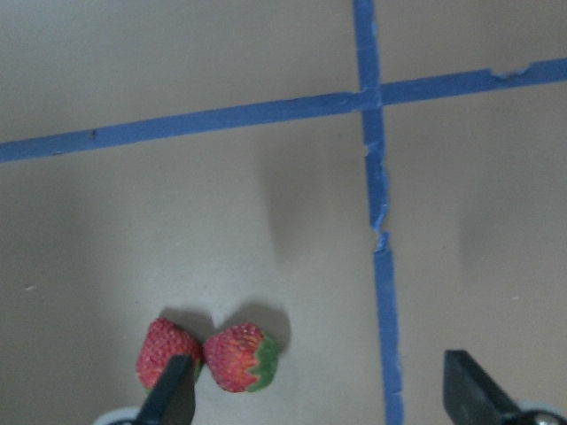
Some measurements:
The actual distance between the surface at (230, 232) and the surface at (524, 229) is close to 14.0 centimetres.
The camera sees the surface at (524, 229) at a depth of 19.3 centimetres.
The distance from the camera to the surface at (508, 377) is 20.3 centimetres.
